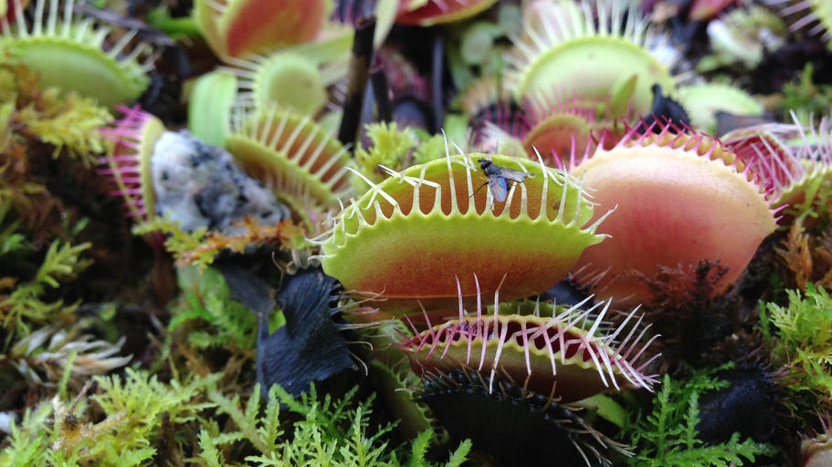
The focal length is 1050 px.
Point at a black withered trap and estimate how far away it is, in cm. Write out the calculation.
Location: (515, 425)
Edges: (422, 388), (609, 462)
Apparent span = sqrt((609 - 422)**2 + (462 - 388)**2) = 201 px
True span ~ 1.8 cm
Depth = focal length * true span / apparent span = 1050 * 1.8 / 201 = 9.4 cm
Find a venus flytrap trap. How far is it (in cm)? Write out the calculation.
Location: (458, 233)
Edges: (321, 250), (598, 220)
Apparent span = sqrt((598 - 321)**2 + (250 - 220)**2) = 279 px
True span ~ 2.5 cm
Depth = focal length * true span / apparent span = 1050 * 2.5 / 279 = 9.4 cm
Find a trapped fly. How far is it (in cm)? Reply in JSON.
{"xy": [500, 180], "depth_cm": 9.1}
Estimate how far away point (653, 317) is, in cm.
10.7
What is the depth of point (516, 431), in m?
0.094
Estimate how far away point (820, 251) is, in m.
0.114
